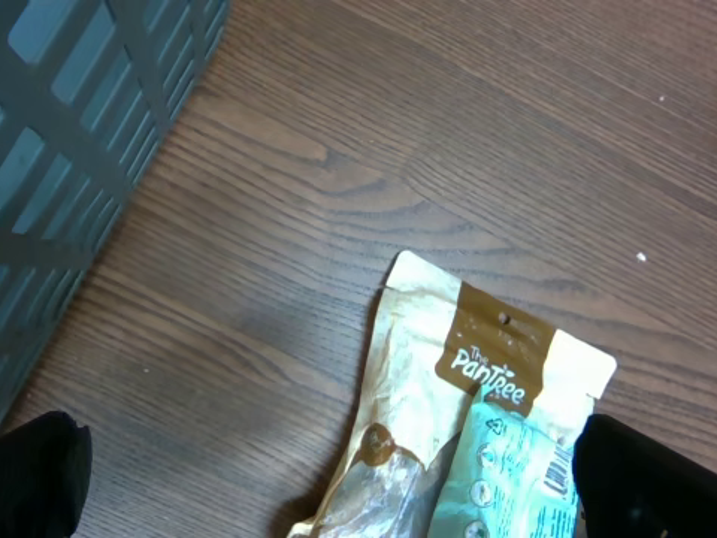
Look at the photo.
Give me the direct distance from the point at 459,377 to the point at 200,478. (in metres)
0.160 m
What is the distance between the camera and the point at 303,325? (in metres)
0.289 m
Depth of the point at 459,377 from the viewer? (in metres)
0.283 m
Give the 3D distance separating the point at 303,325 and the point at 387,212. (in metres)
0.086 m
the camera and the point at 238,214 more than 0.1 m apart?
Yes
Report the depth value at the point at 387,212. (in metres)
0.304 m
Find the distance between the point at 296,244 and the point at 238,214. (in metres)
0.039 m
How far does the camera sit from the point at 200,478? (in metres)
0.271 m
